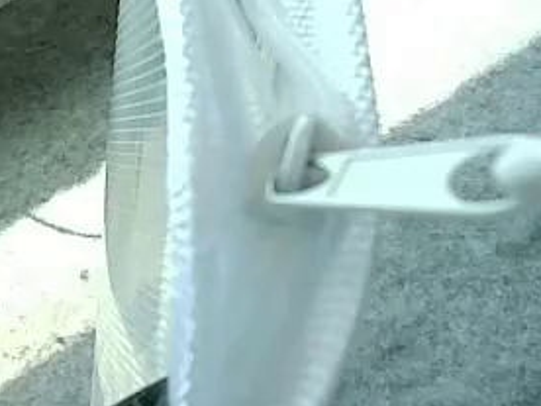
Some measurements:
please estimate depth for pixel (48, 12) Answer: 0.490 m
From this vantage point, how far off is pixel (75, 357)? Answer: 0.318 m
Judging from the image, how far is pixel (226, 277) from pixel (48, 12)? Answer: 0.415 m
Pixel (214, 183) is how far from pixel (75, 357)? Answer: 0.228 m
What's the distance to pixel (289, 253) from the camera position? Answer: 0.113 m
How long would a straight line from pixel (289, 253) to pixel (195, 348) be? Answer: 0.017 m
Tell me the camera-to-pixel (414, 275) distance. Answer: 0.321 m
